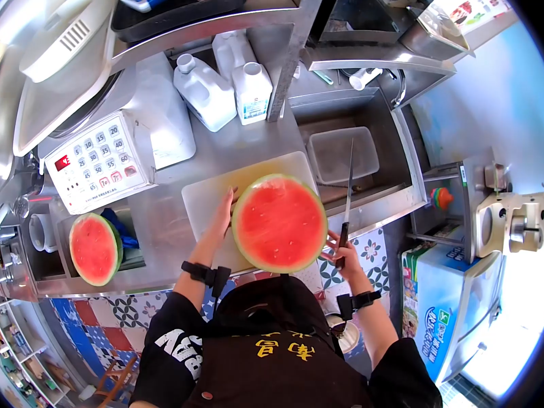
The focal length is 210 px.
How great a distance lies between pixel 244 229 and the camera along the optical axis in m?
0.478

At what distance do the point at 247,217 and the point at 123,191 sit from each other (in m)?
0.282

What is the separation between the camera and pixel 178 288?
0.355 meters

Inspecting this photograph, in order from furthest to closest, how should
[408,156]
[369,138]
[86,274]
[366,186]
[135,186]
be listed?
[366,186] → [369,138] → [408,156] → [86,274] → [135,186]

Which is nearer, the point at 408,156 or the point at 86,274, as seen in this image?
the point at 86,274

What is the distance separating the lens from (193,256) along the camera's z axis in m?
0.392

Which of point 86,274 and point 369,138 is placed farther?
point 369,138

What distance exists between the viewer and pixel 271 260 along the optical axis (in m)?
0.477

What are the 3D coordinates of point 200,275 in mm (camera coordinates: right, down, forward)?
(-139, 144, 383)

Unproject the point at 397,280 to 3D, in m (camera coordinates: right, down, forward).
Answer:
(1.133, 0.687, 1.537)

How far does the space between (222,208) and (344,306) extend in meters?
0.371

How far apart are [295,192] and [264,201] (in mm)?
82

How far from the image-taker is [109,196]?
10.16 inches

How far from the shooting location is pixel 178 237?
60.5cm

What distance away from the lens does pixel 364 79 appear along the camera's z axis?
0.559 meters

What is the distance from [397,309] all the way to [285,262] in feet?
5.954

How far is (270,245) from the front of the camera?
1.585 feet

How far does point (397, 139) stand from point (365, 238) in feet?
3.336

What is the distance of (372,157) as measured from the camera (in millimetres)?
888

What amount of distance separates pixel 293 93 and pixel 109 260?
32.09 inches

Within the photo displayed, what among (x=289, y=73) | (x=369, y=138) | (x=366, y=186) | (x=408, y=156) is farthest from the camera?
(x=366, y=186)

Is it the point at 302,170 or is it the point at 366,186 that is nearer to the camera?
the point at 302,170

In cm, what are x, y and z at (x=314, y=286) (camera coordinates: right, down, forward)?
(33.0, 62.5, 148.1)
